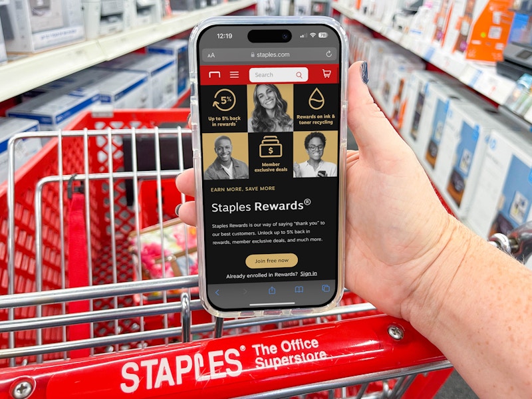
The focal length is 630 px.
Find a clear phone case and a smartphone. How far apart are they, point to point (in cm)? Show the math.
Clear phone case: at (199, 159), depth ≈ 32.8 cm
Smartphone: at (268, 163), depth ≈ 33.1 cm
Gap in the image plane ≈ 3.6 cm
Depth gap = 33.1 - 32.8 = 0.3 cm
Distance = √(gap in the image plane² + depth gap²) = √(3.6² + 0.3²) = 3.6 cm
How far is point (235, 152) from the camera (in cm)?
33.0
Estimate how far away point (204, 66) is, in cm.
32.3
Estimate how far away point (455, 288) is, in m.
0.330
